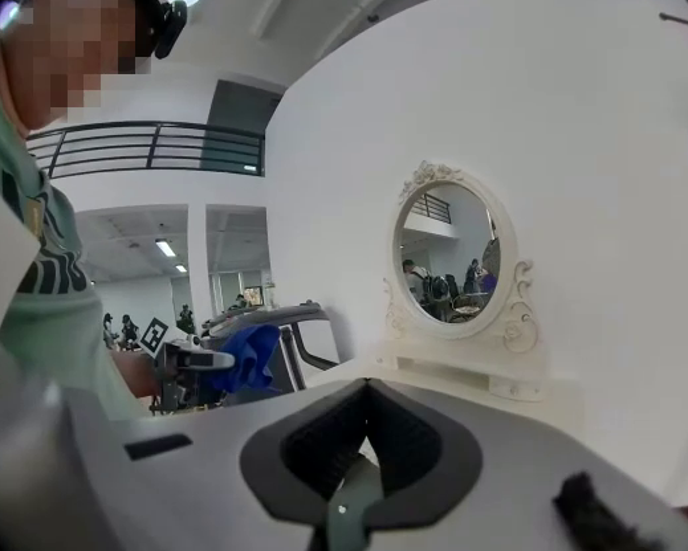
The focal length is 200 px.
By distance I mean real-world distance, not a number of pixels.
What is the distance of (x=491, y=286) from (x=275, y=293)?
109.2cm

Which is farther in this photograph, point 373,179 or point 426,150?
point 373,179

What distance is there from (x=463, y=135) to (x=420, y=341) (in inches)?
35.11

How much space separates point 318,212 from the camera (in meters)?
1.50

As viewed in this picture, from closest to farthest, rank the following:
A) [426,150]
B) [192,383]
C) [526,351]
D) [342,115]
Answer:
[192,383], [526,351], [426,150], [342,115]

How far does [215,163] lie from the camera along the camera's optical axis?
7.805ft

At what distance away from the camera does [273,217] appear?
2316mm

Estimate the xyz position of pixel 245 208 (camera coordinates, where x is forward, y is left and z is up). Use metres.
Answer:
(2.517, 1.312, 0.887)

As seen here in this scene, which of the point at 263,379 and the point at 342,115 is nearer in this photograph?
the point at 263,379

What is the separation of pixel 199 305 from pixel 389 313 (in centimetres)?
204.6

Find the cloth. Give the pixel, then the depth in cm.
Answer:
[253,349], 29.9 cm

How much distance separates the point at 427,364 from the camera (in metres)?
0.72

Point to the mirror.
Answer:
(452,257)

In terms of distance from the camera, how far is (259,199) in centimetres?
257.2

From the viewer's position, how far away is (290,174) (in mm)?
1911

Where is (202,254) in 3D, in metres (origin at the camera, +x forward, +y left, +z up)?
(2.065, 1.608, 0.238)

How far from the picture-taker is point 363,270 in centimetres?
112.5

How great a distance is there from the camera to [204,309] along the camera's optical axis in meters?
1.97

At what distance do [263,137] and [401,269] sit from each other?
3205mm
